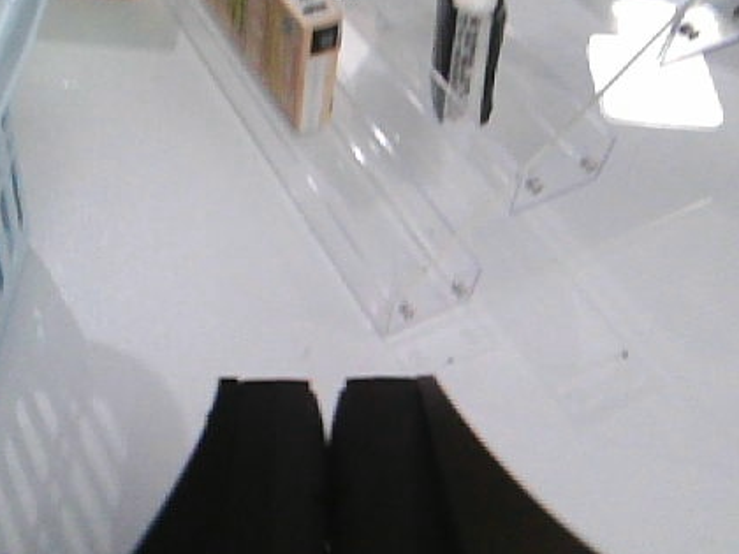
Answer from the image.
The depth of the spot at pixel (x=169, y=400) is 0.401 m.
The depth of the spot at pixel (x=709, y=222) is 0.506 m.
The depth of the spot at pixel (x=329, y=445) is 0.105 m.
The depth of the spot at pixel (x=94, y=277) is 0.433 m.
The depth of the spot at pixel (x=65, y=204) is 0.456 m.
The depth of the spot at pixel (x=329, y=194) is 0.483 m.
